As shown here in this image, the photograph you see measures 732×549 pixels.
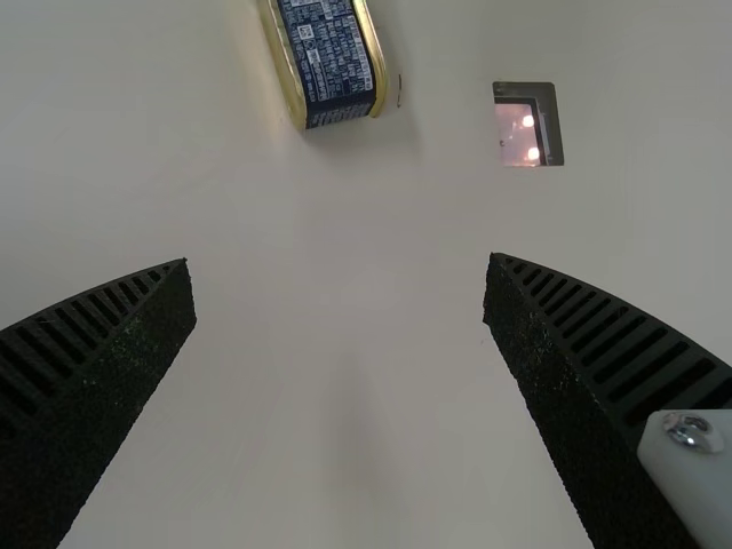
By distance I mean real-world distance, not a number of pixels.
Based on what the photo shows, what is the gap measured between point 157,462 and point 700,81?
48.6cm

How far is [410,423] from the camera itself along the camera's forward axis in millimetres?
287

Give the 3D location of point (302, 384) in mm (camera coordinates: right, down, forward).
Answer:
(-39, 67, 273)

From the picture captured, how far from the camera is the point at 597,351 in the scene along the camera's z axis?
8.1 cm

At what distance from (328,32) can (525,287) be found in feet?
0.635

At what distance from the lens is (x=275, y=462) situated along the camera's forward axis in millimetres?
265

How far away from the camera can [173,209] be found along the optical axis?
26.4 centimetres

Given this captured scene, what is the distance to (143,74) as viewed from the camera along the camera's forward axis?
10.38 inches

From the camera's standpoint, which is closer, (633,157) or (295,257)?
(295,257)

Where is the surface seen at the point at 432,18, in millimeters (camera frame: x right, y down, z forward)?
(46, -178, 310)

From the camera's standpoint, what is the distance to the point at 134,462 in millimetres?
246

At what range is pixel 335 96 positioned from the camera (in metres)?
0.241

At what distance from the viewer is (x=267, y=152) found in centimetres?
27.8

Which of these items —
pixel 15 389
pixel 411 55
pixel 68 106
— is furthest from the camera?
pixel 411 55

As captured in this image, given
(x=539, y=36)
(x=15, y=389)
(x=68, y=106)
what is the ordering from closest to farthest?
(x=15, y=389) < (x=68, y=106) < (x=539, y=36)

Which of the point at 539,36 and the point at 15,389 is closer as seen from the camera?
the point at 15,389

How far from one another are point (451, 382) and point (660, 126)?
0.869ft

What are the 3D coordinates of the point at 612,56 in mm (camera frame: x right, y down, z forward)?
(191, -169, 346)

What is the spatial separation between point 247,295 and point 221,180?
0.072m

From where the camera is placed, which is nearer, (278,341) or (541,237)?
(278,341)

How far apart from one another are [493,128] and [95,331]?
0.291 m

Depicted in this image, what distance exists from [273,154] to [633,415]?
0.825 ft

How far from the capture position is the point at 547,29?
1.091 ft
